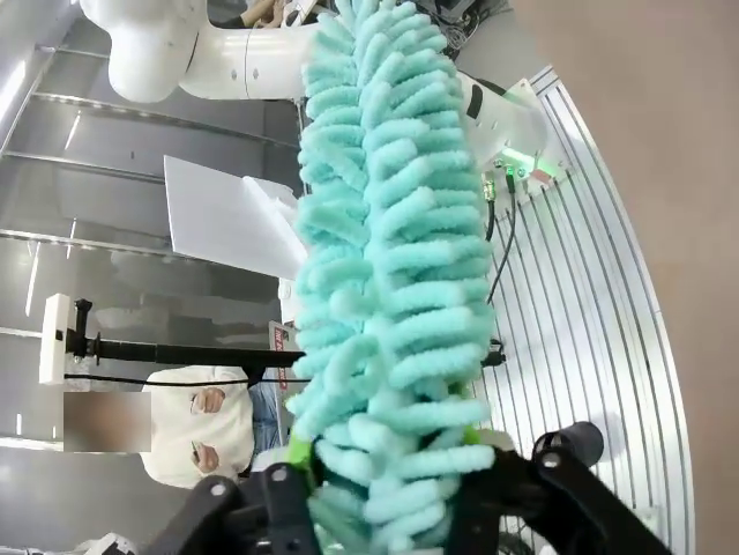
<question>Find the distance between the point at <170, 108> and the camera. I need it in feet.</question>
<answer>approx. 10.1 ft</answer>
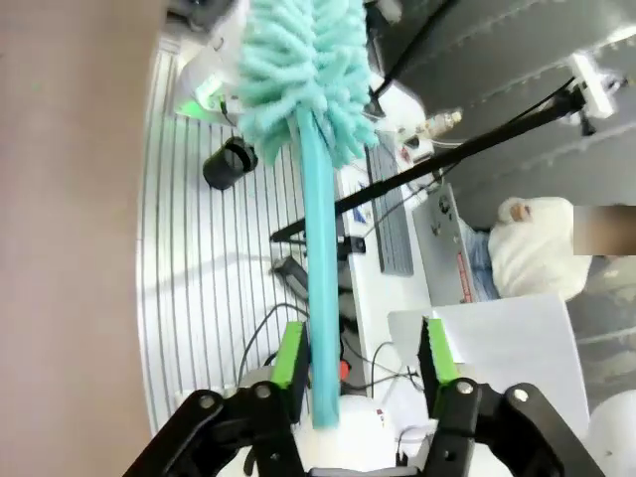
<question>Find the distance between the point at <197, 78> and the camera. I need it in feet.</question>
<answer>approx. 2.4 ft</answer>
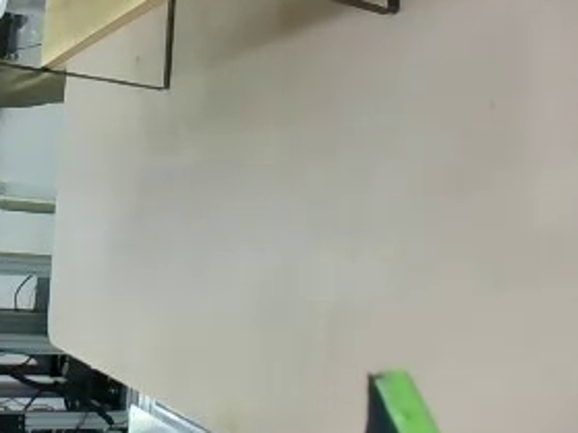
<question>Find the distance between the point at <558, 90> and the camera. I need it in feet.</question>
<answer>approx. 1.4 ft</answer>
